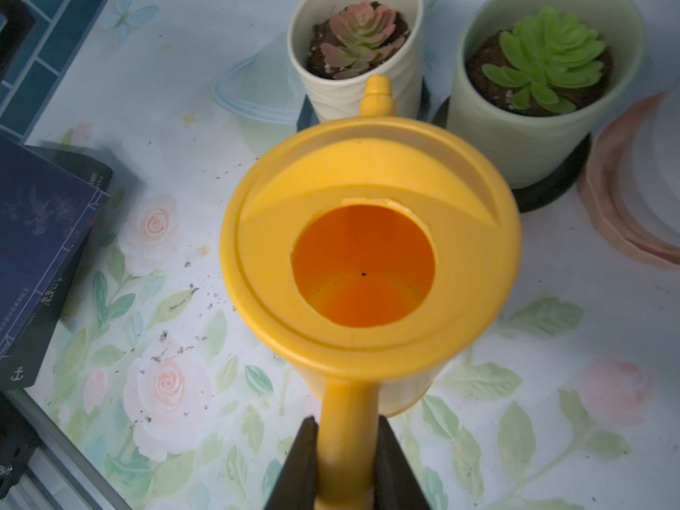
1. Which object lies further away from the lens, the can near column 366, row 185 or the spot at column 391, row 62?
The spot at column 391, row 62
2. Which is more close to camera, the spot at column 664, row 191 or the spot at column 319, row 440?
The spot at column 319, row 440
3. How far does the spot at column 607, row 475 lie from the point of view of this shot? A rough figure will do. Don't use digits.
Twenty centimetres
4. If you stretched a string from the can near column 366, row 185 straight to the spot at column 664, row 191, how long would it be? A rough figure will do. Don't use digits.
Twenty centimetres
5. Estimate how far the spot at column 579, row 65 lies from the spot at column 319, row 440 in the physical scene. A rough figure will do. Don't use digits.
Twenty-five centimetres
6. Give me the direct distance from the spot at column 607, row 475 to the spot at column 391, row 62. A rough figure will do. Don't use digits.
Thirty-one centimetres
